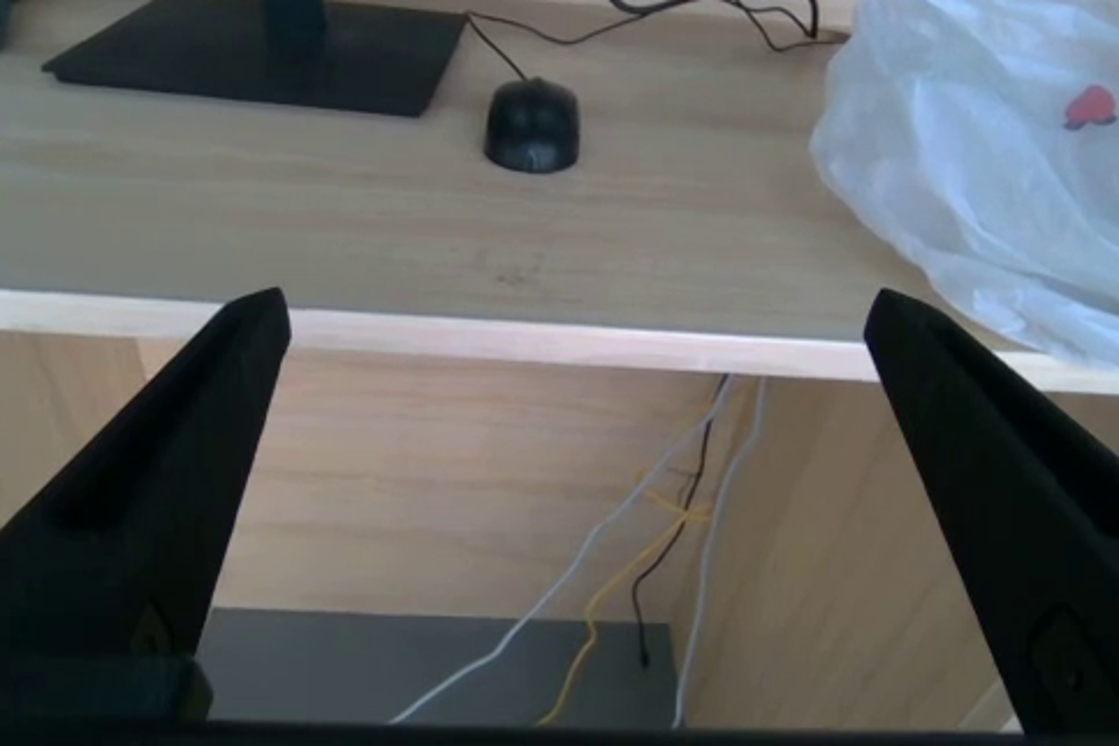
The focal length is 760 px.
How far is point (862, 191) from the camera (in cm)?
33.1
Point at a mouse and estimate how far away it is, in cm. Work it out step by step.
Position in the image: (531, 144)
Endpoints: (487, 126), (578, 126)
Span in pixels = 578 - 487 = 91 px
Actual span ~ 4.7 cm
Distance from the camera = focal length * actual span / span in pixels = 760 * 4.7 / 91 = 39.3 cm
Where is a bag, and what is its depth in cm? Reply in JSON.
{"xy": [1041, 144], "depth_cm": 27.4}
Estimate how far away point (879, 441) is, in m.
0.609
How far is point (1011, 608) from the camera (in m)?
0.091
